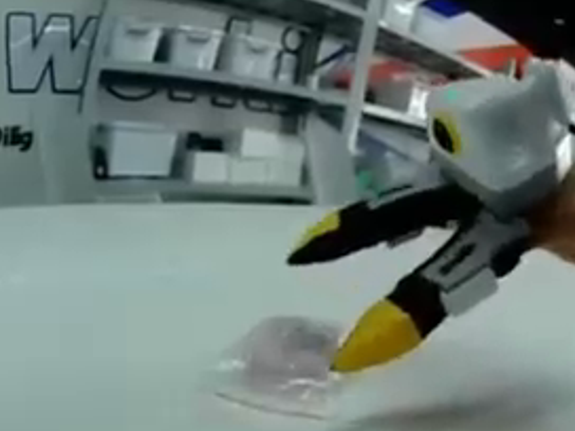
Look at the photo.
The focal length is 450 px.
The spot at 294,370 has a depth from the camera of 30.0 centimeters.
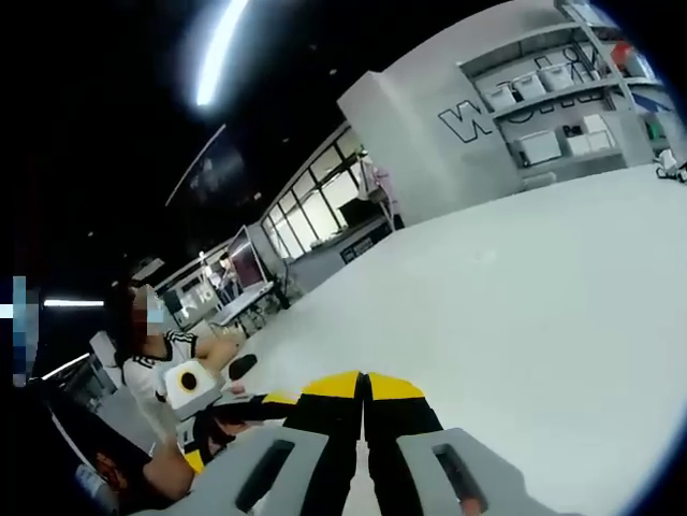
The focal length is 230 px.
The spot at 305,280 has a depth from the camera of 318.2 centimeters.
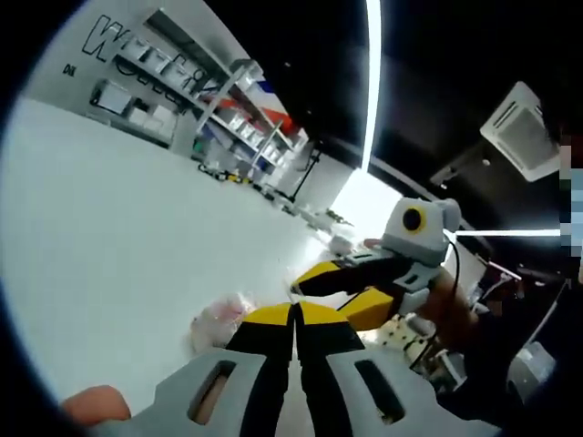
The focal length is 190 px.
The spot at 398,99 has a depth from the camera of 221.8 centimeters.
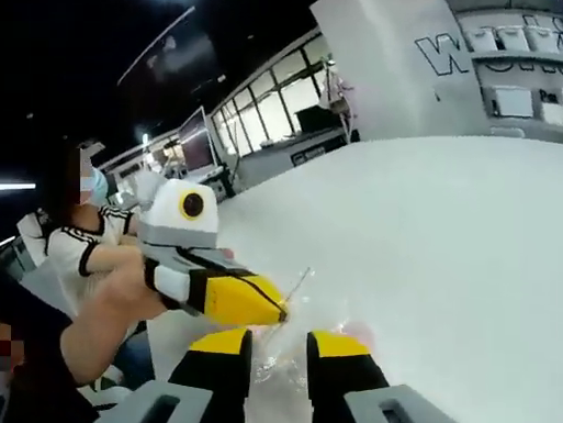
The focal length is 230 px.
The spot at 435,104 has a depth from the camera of 182.8 centimeters.
